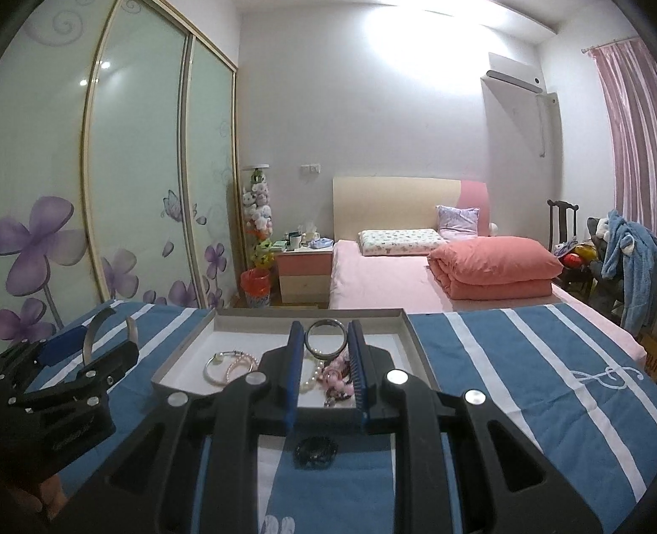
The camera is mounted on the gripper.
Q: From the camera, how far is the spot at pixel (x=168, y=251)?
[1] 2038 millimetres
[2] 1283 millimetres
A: [2]
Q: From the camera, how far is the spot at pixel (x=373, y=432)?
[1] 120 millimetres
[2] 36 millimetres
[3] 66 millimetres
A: [3]
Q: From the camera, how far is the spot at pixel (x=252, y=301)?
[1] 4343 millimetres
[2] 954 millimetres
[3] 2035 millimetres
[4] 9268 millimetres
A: [3]
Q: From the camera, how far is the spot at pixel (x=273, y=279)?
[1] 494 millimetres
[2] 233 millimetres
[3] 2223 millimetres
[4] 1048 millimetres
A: [3]
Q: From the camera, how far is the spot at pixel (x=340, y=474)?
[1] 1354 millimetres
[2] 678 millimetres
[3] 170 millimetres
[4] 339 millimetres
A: [3]
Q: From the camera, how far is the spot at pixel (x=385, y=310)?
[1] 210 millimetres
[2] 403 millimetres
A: [2]
